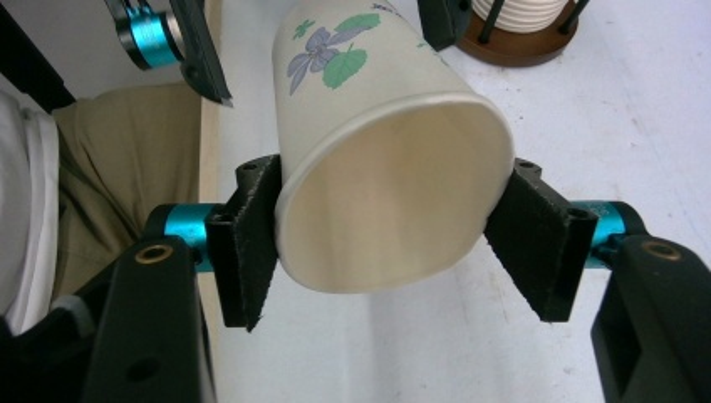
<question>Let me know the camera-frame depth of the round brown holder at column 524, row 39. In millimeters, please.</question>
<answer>272 mm</answer>
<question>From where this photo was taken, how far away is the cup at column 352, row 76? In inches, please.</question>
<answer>3.1 in</answer>
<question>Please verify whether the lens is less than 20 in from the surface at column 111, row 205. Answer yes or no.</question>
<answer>yes</answer>
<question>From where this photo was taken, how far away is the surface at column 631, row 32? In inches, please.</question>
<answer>11.5 in</answer>
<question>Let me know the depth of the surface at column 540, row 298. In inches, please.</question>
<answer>3.3 in</answer>
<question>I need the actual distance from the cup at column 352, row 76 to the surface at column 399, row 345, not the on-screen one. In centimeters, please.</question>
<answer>16.6 cm</answer>
